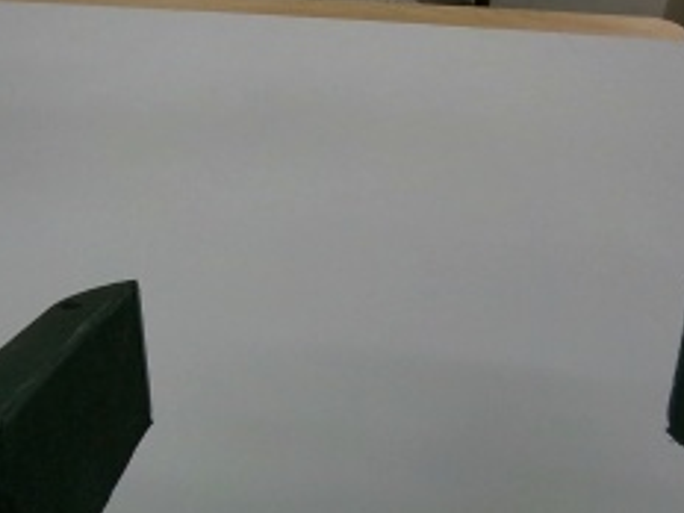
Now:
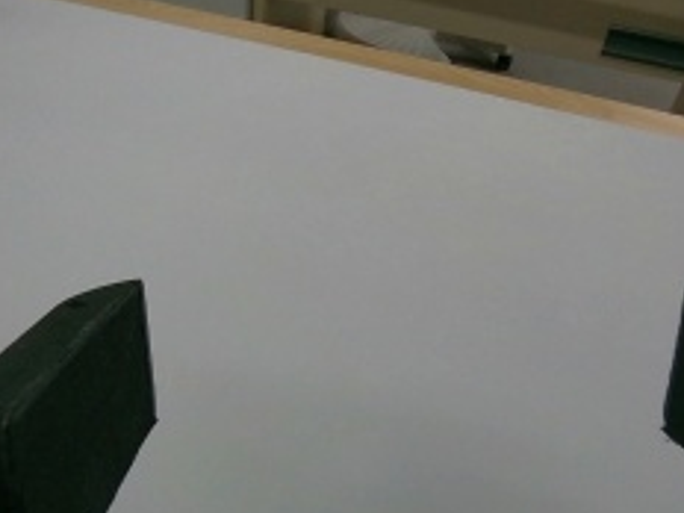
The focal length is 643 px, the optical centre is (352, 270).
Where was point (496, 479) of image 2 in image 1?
[408, 421]
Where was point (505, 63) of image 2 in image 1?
[484, 2]
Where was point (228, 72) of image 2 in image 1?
[144, 44]
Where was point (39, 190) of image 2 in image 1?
out of view
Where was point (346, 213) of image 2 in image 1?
[260, 168]
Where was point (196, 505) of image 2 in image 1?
hidden
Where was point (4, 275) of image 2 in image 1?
out of view
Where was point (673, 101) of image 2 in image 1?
[657, 13]
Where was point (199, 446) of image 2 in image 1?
hidden
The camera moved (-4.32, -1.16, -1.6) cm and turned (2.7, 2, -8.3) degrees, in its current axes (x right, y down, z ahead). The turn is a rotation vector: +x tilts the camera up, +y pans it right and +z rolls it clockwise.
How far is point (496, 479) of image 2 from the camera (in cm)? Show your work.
In image 1: (408, 421)
Lens distortion: small
Without the rotation = (408, 421) rotated by (-2.7, -2, 8.3) degrees = (361, 458)
Shift in x = 361 - 496 = -135 px
Pixels from centre = 361 - 352 = 9 px
Depth = (focal length * move right - pixels from centre * move ahead) / shift = (643 * (-4.32) - 9 * (-1.6)) / (-135) = (-2777.76 - (-14.4)) / (-135) = -2763.36 / (-135) = 20.5 cm
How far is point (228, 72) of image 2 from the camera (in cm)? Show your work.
In image 1: (144, 44)
Lens distortion: small
Without the rotation = (144, 44) rotated by (-2.7, -2, 8.3) degrees = (155, 46)
Shift in x = 155 - 228 = -73 px
Pixels from centre = 155 - 352 = -197 px
Depth = (focal length * move right - pixels from centre * move ahead) / shift = (643 * (-4.32) - (-197) * (-1.6)) / (-73) = (-2777.76 - 315.2) / (-73) = -3092.96 / (-73) = 42.4 cm
